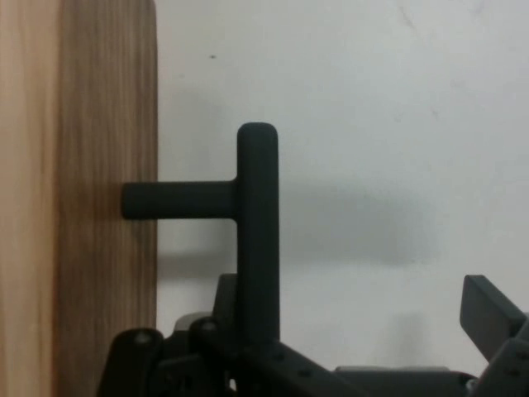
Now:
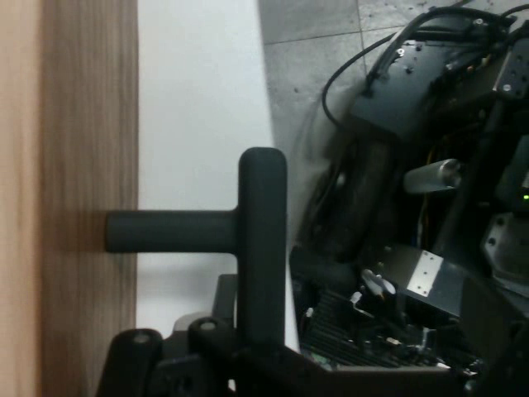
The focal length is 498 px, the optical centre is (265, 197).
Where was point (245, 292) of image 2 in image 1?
moved
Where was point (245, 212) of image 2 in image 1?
moved
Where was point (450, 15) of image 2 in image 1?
out of view
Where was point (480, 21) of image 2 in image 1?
out of view
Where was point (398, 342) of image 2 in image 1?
out of view
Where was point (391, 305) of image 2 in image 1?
out of view
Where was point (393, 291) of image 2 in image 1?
out of view
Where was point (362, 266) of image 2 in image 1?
out of view
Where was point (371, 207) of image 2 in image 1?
out of view
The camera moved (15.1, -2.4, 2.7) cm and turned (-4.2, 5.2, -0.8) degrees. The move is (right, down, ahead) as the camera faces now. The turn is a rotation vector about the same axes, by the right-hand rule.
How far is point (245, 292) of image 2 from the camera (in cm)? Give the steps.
Same point in image 1: it moved, so can't triangulate
Depth by eye: about 12.7 cm
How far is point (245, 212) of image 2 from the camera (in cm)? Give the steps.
Same point in image 1: it moved, so can't triangulate
Depth by eye: about 13.1 cm
